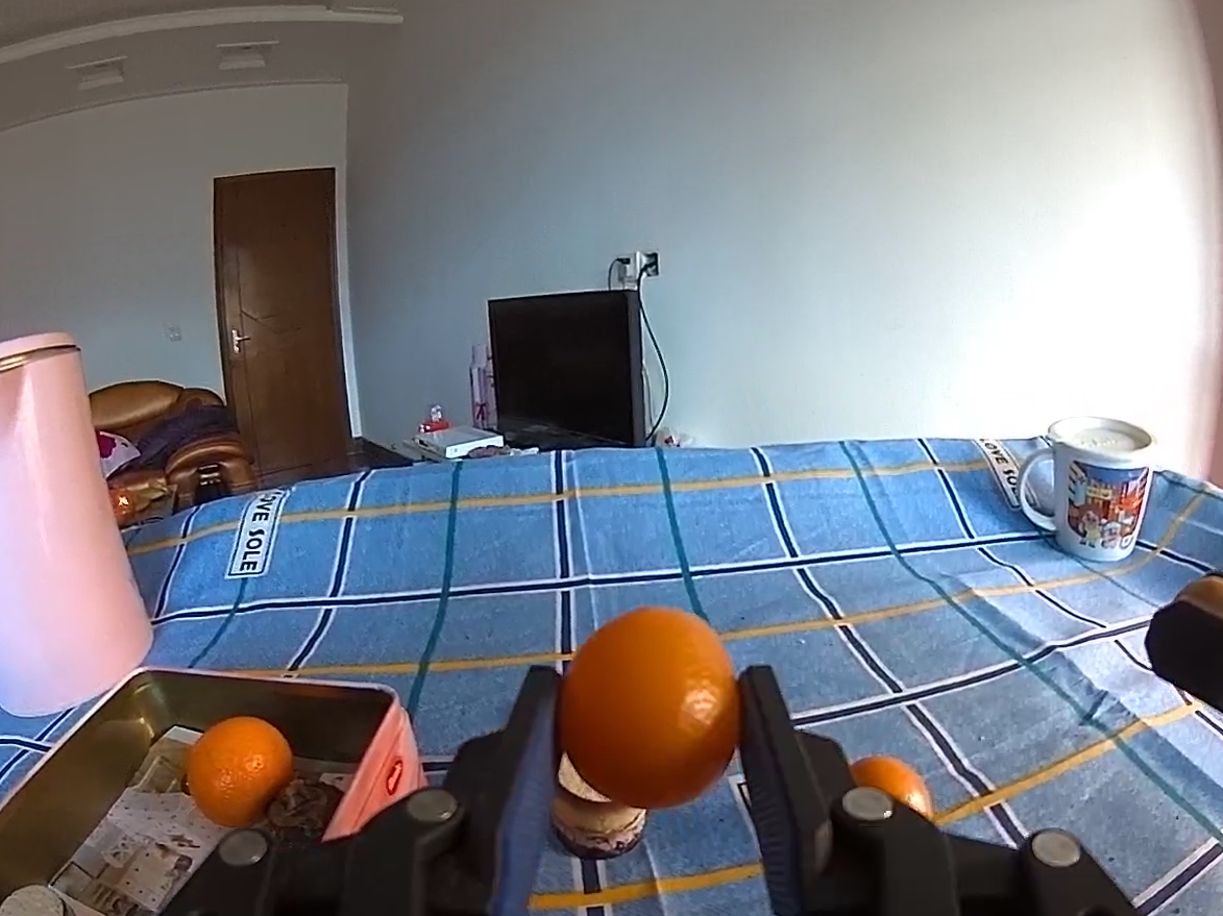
Question: Which would leave less of the scene visible when the robot holds it up to its camera, the printed mug or the orange located at column 646, row 706?
Answer: the printed mug

Question: If the items were numbered upward starting from the bottom of the picture, which of the printed mug or the orange located at column 646, row 706 gets the smaller number?
Answer: the orange

Question: Would someone be mistaken to describe the orange located at column 646, row 706 as smaller than the printed mug?
Answer: no

Question: Towing the orange located at column 646, row 706 and the printed mug away from the lens together, is the printed mug the trailing one?
Answer: no

Question: Leaving out the nearer of the orange located at column 646, row 706 and the printed mug to the camera, is the printed mug the one left?
Answer: yes

Question: Put a dot at the midpoint of the orange located at column 646, row 706 and the printed mug: is the printed mug to the dot's right or left?
Answer: right

